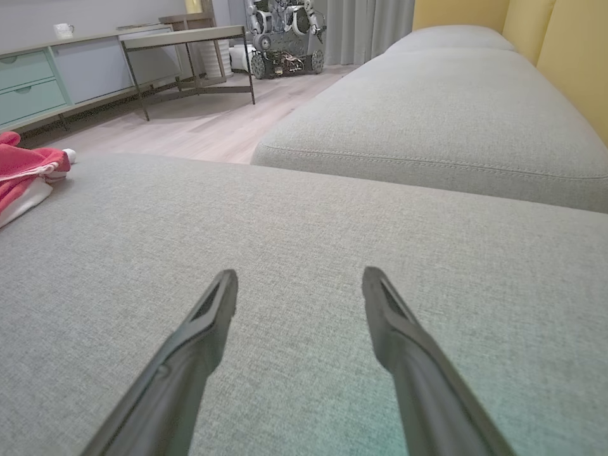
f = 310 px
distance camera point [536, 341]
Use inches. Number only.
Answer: 5.5
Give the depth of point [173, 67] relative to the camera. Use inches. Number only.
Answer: 100.4
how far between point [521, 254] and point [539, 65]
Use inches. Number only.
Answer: 48.5
